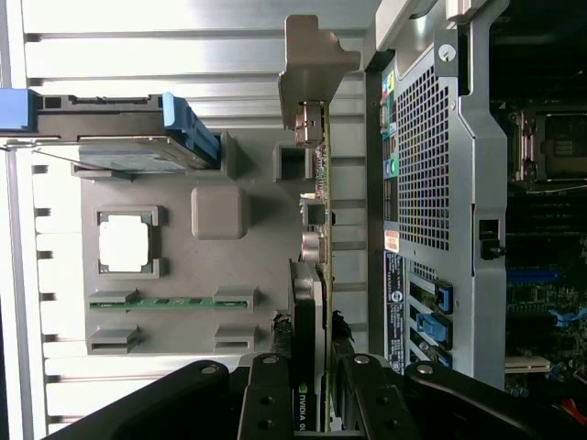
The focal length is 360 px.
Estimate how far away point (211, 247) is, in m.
0.334
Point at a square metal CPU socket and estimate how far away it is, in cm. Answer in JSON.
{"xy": [127, 226], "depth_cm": 31.5}
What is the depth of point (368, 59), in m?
0.310
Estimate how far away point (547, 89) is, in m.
0.321
